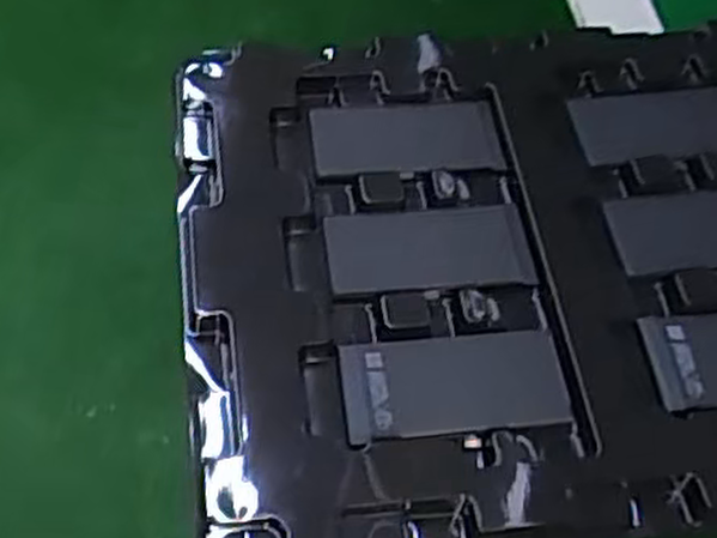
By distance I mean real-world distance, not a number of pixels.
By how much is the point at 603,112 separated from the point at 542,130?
2.9cm

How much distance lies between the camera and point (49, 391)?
0.33 metres

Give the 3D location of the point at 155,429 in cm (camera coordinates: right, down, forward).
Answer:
(-6.9, 5.5, 32.7)

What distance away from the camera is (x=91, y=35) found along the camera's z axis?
41.8 centimetres

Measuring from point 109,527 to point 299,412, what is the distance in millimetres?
71

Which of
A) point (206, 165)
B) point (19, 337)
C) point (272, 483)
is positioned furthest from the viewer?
point (206, 165)

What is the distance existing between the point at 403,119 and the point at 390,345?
0.11 meters

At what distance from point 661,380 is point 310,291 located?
4.99 inches

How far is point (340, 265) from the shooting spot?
35.7 cm

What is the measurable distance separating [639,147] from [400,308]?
12.8 cm

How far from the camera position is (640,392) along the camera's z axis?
33.7 centimetres

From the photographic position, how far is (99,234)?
0.37m

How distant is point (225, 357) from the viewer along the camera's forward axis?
13.36 inches

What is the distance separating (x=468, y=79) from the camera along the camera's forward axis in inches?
16.12

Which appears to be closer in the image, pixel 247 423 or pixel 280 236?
pixel 247 423

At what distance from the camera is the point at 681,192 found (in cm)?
38.9

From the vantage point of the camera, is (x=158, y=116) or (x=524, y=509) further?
(x=158, y=116)

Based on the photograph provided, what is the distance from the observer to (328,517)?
0.30 meters

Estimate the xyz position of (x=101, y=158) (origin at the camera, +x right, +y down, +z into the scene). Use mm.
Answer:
(-104, -45, 384)

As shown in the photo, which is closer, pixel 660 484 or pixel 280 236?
pixel 660 484

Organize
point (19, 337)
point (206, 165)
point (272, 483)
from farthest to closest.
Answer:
point (206, 165) > point (19, 337) > point (272, 483)

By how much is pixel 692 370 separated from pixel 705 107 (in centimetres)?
12.7

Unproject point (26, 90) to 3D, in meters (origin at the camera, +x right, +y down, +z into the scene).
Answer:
(-0.141, -0.076, 0.401)
